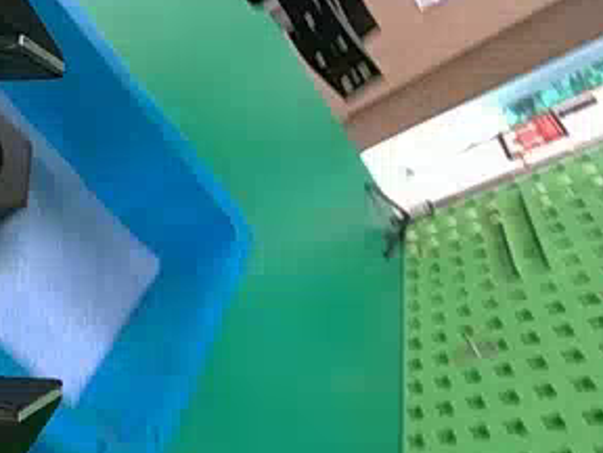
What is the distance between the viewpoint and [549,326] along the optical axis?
0.75 m

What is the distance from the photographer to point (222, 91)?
2.221ft

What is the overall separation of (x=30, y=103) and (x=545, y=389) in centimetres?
73.7

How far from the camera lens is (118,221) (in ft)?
1.28

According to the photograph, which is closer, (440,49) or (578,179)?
(578,179)

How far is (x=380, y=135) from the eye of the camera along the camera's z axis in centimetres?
242.7

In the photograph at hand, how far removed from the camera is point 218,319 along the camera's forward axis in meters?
0.32

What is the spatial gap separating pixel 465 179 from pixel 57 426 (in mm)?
1354

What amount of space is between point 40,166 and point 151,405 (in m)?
0.21

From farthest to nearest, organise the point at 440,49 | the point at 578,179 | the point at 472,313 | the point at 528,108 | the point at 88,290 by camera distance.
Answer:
the point at 528,108 > the point at 440,49 > the point at 578,179 > the point at 472,313 > the point at 88,290

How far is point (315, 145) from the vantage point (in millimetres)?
904

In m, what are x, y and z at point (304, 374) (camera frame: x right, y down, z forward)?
(0.003, 0.187, 0.573)

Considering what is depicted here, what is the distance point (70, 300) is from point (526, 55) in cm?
233.3

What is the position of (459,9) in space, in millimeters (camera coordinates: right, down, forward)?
(720, -994, 2109)

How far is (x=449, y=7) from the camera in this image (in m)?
2.12

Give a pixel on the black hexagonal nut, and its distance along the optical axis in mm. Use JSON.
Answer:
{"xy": [9, 177], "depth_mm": 275}

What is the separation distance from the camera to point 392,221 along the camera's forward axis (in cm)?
111.9
